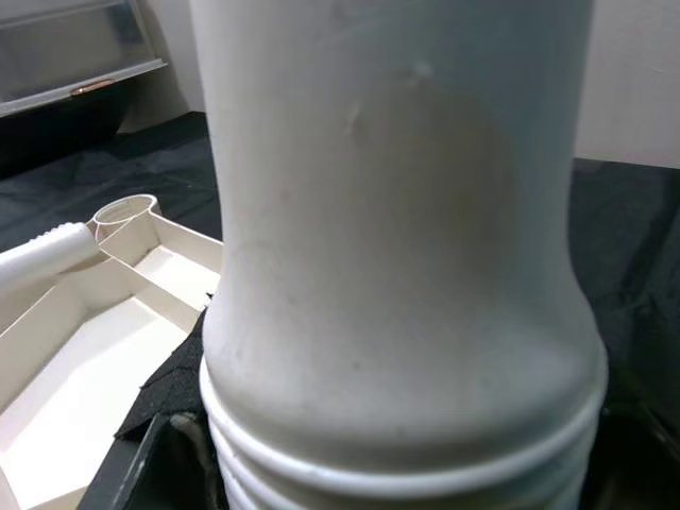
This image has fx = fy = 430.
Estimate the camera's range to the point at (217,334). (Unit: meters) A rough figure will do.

Roughly 0.06 meters.

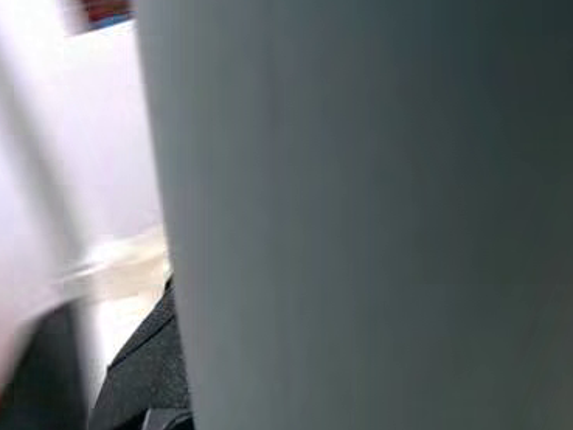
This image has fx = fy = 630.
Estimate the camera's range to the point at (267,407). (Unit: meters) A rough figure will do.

Roughly 0.06 meters.

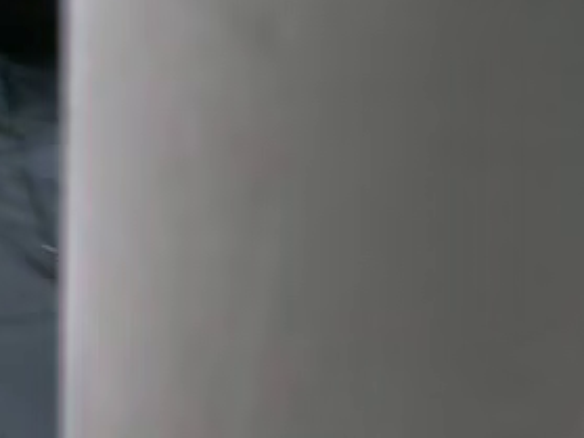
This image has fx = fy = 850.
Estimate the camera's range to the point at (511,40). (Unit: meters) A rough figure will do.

Roughly 0.05 meters.

